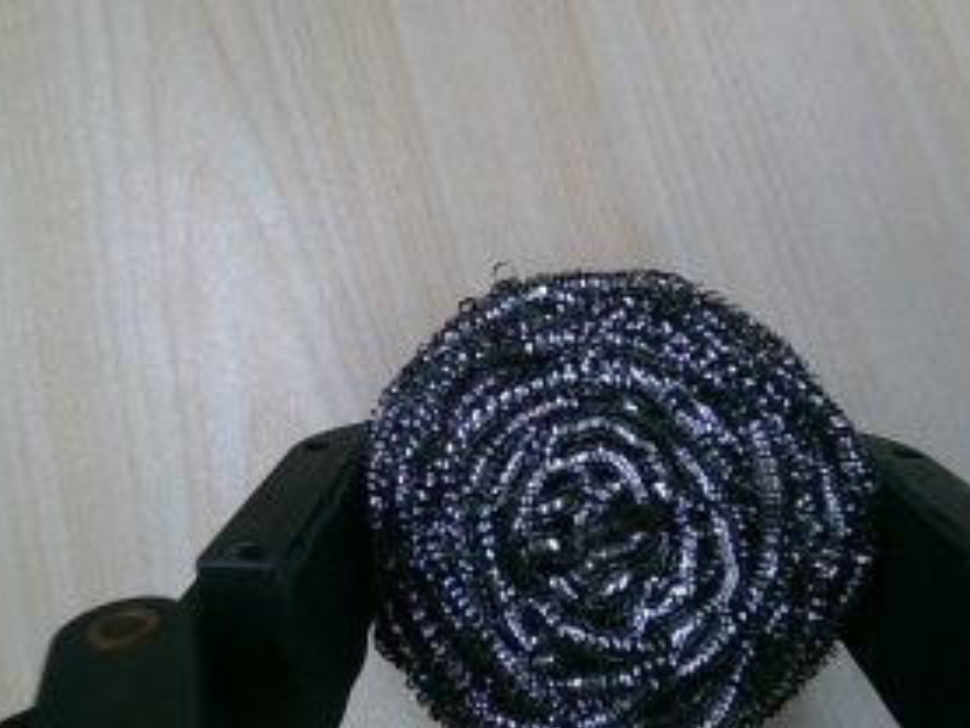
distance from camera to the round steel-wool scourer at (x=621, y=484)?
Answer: 2.6 in
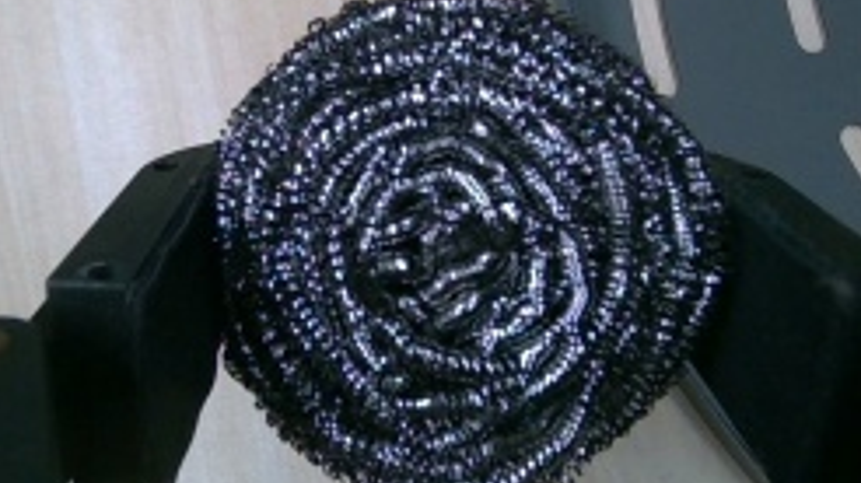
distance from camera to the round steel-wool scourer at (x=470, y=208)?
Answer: 2.6 in
